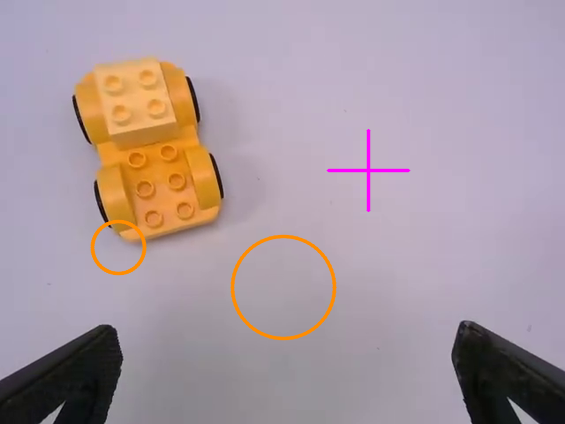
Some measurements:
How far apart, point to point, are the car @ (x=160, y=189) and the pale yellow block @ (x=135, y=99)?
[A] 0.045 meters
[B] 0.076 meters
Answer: [A] 0.045 meters
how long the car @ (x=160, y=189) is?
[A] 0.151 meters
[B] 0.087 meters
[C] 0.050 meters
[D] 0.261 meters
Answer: [B] 0.087 meters
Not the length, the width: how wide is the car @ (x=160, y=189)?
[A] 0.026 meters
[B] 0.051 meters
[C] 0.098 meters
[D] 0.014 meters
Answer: [B] 0.051 meters
